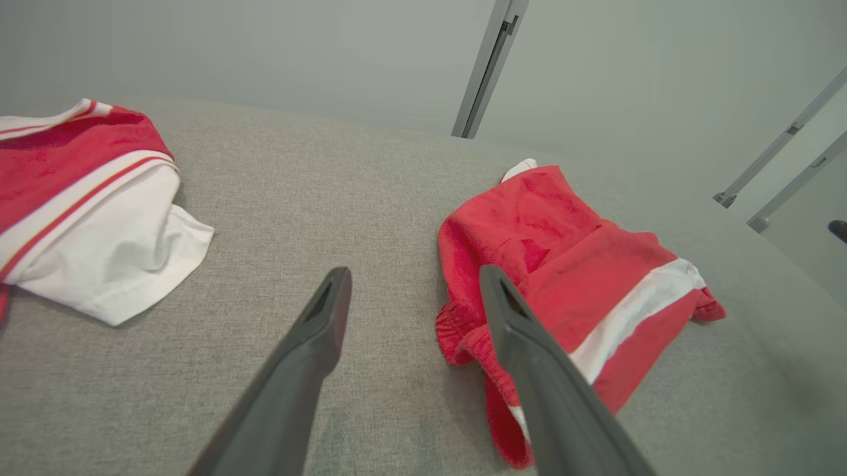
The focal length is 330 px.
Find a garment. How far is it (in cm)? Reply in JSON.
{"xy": [613, 293], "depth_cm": 19.6}
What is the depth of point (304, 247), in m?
0.229
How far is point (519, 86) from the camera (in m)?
0.722
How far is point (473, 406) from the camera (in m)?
0.187
